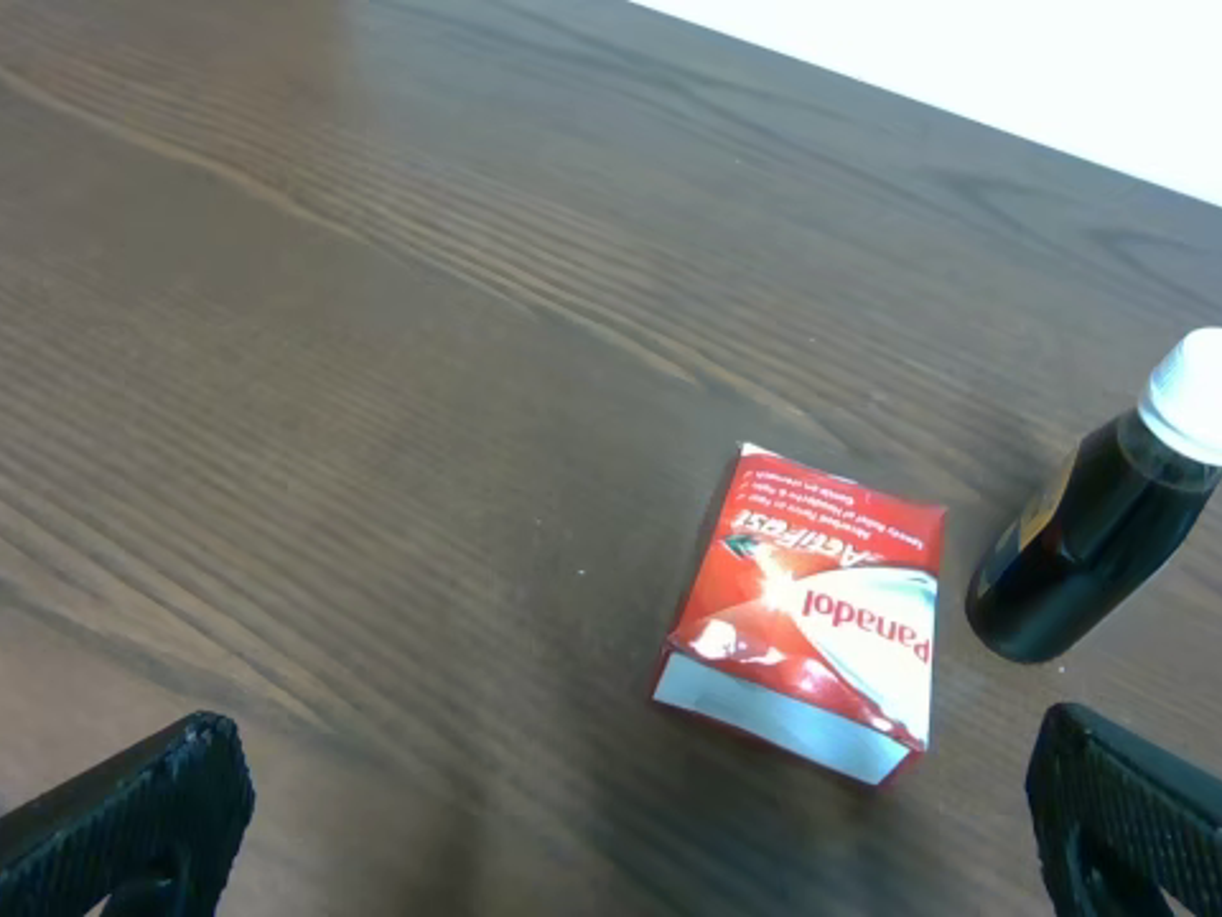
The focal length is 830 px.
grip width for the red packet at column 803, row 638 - 7 cm.
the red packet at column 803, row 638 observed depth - 22 cm.
